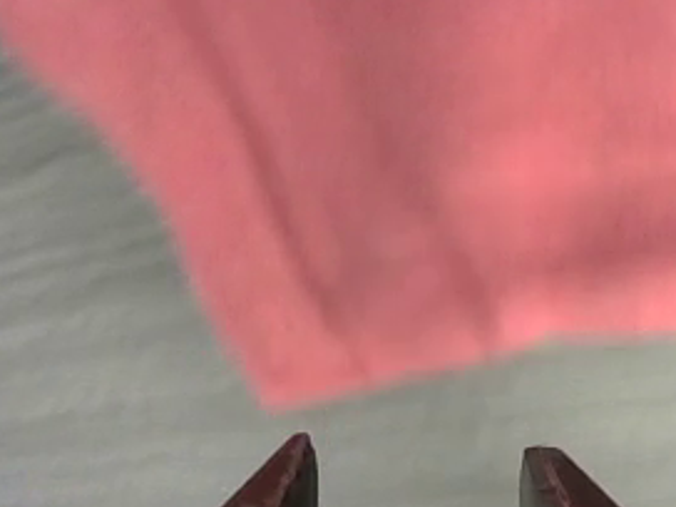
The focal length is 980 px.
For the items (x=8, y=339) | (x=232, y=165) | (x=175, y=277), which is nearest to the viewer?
(x=232, y=165)

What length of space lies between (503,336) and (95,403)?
89 mm

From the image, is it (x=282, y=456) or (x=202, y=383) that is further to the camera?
(x=202, y=383)

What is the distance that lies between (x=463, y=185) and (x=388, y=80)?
0.02 metres

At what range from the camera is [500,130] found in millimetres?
134

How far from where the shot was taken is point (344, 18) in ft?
0.42

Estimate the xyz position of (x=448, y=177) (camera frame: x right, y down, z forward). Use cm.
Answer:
(1.6, -1.1, 14.2)

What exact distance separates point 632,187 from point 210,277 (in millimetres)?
72

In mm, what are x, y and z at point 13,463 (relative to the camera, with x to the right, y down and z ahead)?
(-73, 48, 227)

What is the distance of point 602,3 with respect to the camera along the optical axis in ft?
0.39

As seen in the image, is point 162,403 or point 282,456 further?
point 162,403

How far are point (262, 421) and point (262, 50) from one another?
0.278 feet

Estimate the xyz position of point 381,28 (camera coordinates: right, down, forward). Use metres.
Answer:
(0.006, -0.029, 0.128)

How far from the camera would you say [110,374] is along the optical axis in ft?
0.64

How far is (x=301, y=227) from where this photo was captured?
15.5 cm

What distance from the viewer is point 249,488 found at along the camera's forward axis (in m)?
0.12

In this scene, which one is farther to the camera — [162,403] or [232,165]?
[162,403]

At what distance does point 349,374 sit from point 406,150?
0.174 feet

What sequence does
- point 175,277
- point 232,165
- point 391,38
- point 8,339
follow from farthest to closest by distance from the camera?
1. point 8,339
2. point 175,277
3. point 232,165
4. point 391,38

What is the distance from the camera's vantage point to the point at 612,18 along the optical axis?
0.390ft

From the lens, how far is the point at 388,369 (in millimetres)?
174

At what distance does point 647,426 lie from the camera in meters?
0.17

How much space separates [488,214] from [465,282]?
15 millimetres
